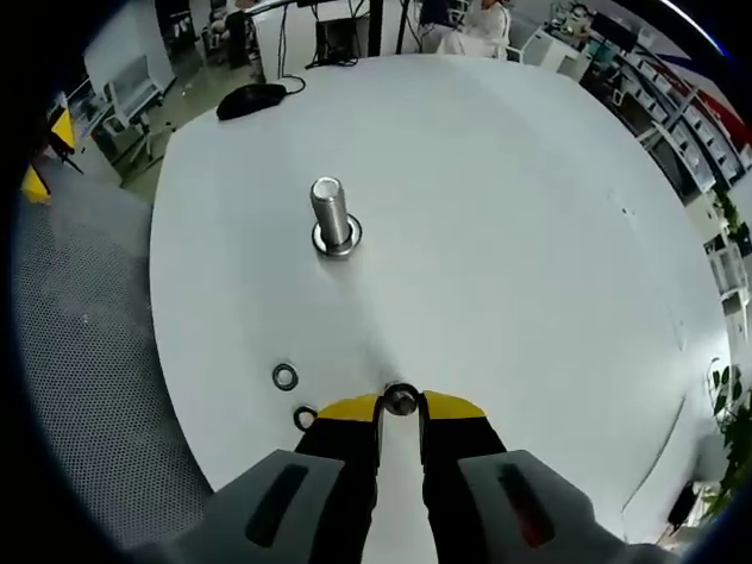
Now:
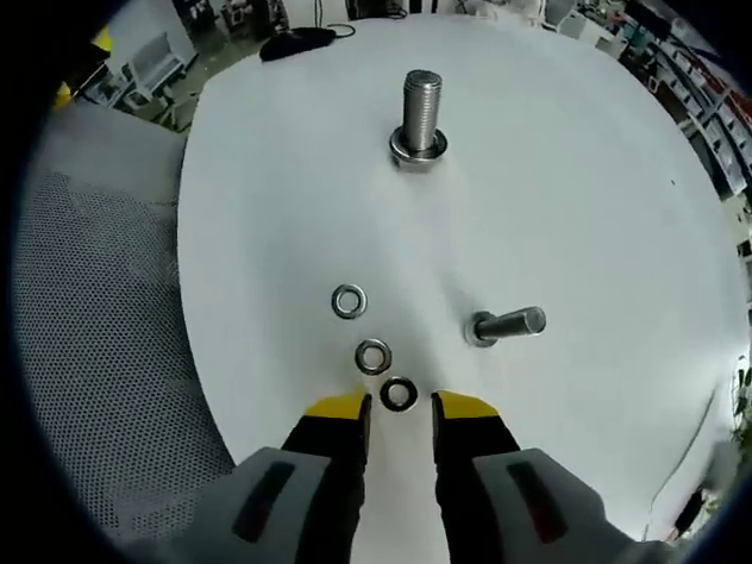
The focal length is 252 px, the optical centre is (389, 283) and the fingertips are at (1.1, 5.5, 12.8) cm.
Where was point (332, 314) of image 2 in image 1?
[274, 386]
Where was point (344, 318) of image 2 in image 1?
[283, 389]
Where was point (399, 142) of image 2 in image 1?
[320, 236]
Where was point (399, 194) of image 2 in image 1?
[322, 283]
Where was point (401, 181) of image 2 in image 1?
[324, 270]
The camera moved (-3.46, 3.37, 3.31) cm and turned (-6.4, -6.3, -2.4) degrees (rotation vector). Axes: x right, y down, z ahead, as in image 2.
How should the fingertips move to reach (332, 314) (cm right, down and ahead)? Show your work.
Match in image 1: (274, 386)
Lens distortion: too large to triangulate
Estimated depth ≈ 13.4 cm
Right of the camera = (x − centre x) × depth ÷ focal length = (332 − 389) × 13.4 ÷ 252 = -3.0 cm
Down from the camera = (y − centre y) × depth ÷ focal length = (314 − 283) × 13.4 ÷ 252 = 1.6 cm
From the fingertips = (right, down, depth) − fingertips = (-3.0, 1.6, 13.4) − (1.1, 5.5, 12.8) = (-4.1, -3.9, 0.6) cm
Between the fingers? no
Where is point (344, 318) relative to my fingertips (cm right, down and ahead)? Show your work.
Match in image 1: (283, 389)
Lens distortion: too large to triangulate
Estimated depth ≈ 13.4 cm
Right of the camera = (x − centre x) × depth ÷ focal length = (344 − 389) × 13.4 ÷ 252 = -2.4 cm
Down from the camera = (y − centre y) × depth ÷ focal length = (318 − 283) × 13.4 ÷ 252 = 1.9 cm
From the fingertips = (right, down, depth) − fingertips = (-2.4, 1.9, 13.4) − (1.1, 5.5, 12.8) = (-3.5, -3.6, 0.6) cm
Between the fingers? no
